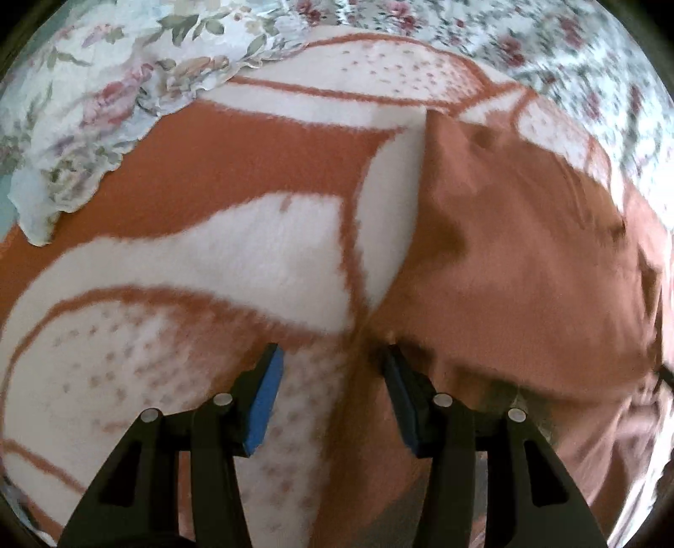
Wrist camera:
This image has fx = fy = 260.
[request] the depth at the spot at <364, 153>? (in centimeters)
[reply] 22 centimeters or so.
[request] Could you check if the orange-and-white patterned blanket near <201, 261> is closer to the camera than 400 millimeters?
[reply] yes
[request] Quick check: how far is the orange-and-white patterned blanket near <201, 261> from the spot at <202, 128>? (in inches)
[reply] approx 7 inches
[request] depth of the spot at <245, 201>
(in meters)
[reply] The depth is 0.19 meters.
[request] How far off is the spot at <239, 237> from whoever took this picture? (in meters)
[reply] 0.18 meters or so.
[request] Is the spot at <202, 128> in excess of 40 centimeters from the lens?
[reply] no
